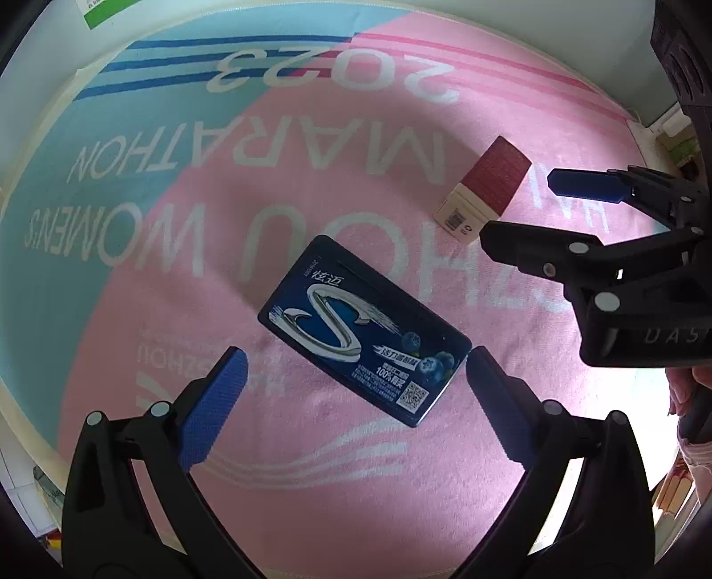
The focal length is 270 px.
Depth-wise, which is further back, the point at (560, 275) or the flat dark-blue gum pack seen at (364, 330)?
Answer:
the flat dark-blue gum pack seen at (364, 330)
Depth of the red-and-cream carton seen at (485, 189) from the viewer?
Answer:
approximately 5.1 inches
Could you estimate how far the point at (325, 355) is from the camera?
Answer:
approximately 4.5 inches
Range to the point at (151, 299)?
Answer:
approximately 5.2 inches
distance camera the point at (203, 441)
Answer:
approximately 2.6 inches
Tell me how far into the scene the point at (281, 193) sits, measured from the camera.
Answer:
approximately 6.0 inches
What is the true 3D distance from the flat dark-blue gum pack seen at (364, 330) to the red-and-cream carton seen at (485, 189)?
Answer:
approximately 3.8 inches
Please report the distance between the lens and the point at (378, 293).
Answer:
approximately 4.8 inches
